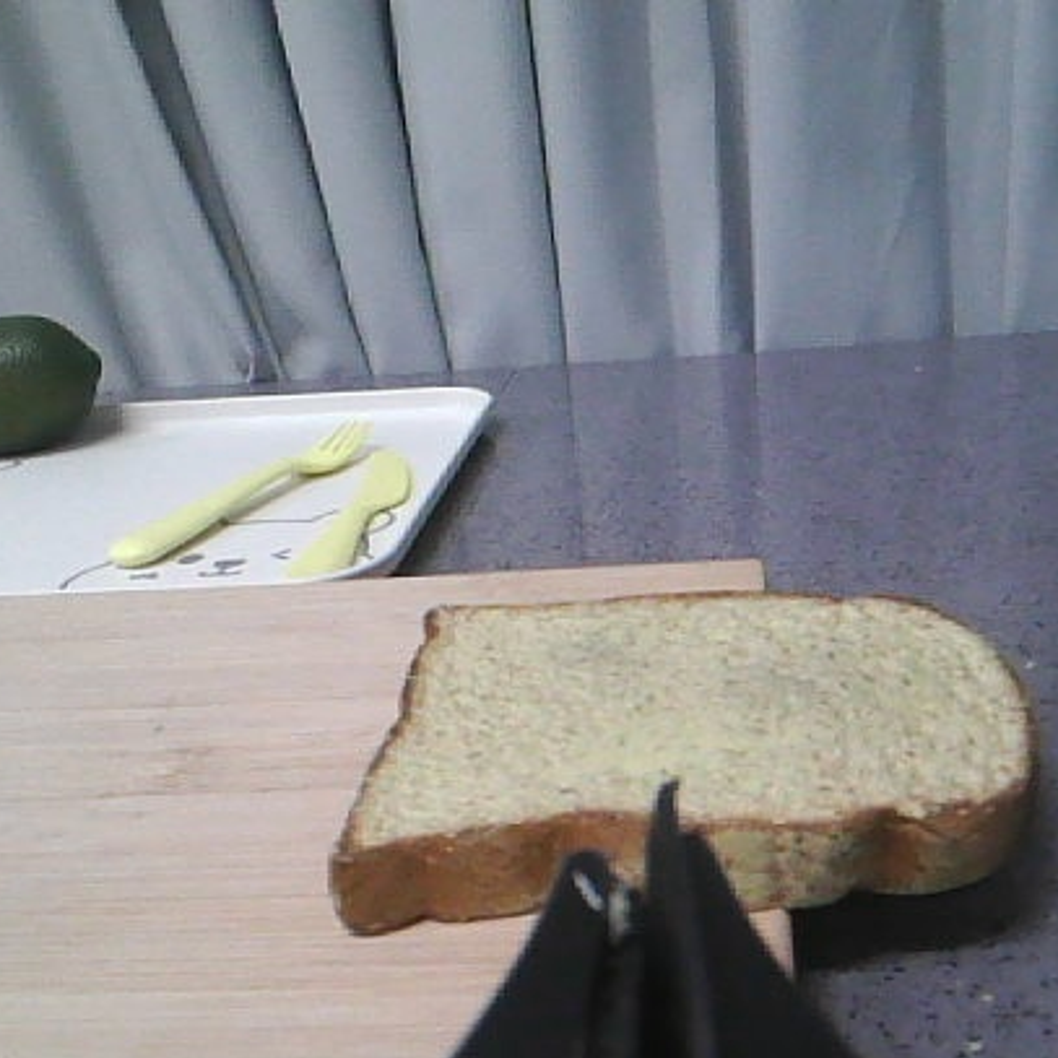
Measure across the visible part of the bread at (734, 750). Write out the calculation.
Actual size ~ 13.7 cm
Opposite edges: (368, 773), (1032, 733)
Size in the image = sqrt((1032 - 368)**2 + (773 - 733)**2) = 665 px
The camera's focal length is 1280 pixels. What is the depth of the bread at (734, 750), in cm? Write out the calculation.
Distance = focal length * actual size / size in the image = 1280 * 13.7 / 665 = 26.4 cm
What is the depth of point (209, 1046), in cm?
22.1
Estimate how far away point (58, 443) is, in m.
0.658
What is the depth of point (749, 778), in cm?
25.0
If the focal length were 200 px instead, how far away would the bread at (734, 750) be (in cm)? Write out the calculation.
Distance = focal length * actual size / size in the image = 200 * 13.7 / 665 = 4.1 cm
